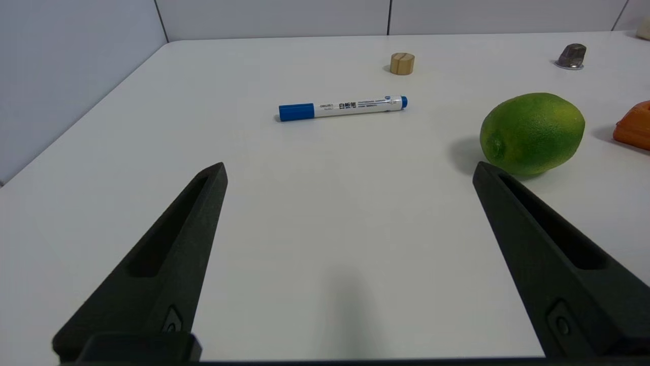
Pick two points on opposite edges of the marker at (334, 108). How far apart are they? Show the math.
Actual size: about 14.3 cm
Endpoints: (279, 113), (407, 102)
Apparent size = sqrt((407 - 279)^2 + (113 - 102)^2) = 128 px
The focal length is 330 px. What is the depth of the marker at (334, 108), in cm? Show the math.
Depth = focal length * actual size / apparent size = 330 * 14.3 / 128 = 36.9 cm
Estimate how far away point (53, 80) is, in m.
0.344
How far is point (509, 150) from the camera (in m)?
0.255
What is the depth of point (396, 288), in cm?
20.6
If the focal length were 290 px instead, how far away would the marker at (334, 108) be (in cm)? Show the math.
Depth = focal length * actual size / apparent size = 290 * 14.3 / 128 = 32.4 cm
